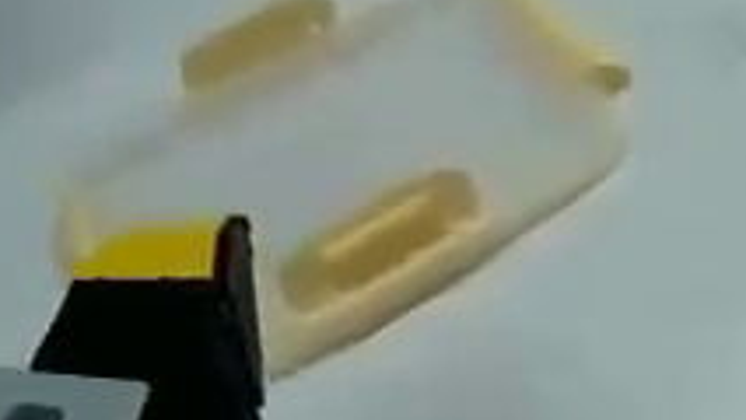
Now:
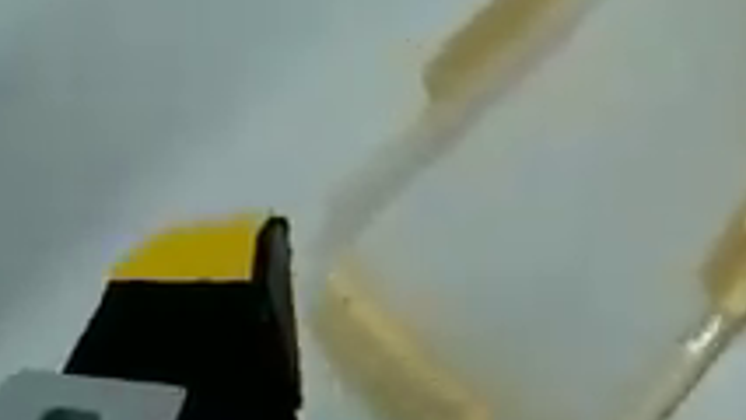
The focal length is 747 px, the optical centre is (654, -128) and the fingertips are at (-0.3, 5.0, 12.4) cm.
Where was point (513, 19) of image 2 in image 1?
[259, 38]
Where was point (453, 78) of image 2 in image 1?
[208, 77]
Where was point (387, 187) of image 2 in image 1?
[139, 147]
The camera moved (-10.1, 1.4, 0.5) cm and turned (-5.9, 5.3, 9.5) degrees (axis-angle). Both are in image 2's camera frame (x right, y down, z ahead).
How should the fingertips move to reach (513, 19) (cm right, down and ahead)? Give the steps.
Same point in image 1: (259, 38)
Lens distortion: too large to triangulate
Depth ≈ 21.1 cm
Right of the camera ≈ -4.1 cm
Down from the camera ≈ 4.3 cm
From the fingertips = (right, down, depth) − fingertips = (-4.1, 4.3, 21.1) − (-0.3, 5.0, 12.4) = (-3.8, -0.7, 8.7) cm
Would the fingertips close on that exact spot? no
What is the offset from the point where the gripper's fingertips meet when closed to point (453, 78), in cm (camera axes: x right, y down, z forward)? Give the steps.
Same point in image 1: (208, 77)
Lens distortion: too large to triangulate
Depth ≈ 19.8 cm
Right of the camera ≈ -5.6 cm
Down from the camera ≈ 5.8 cm
From the fingertips = (right, down, depth) − fingertips = (-5.6, 5.8, 19.8) − (-0.3, 5.0, 12.4) = (-5.3, 0.8, 7.4) cm
Would the fingertips close on that exact spot? no
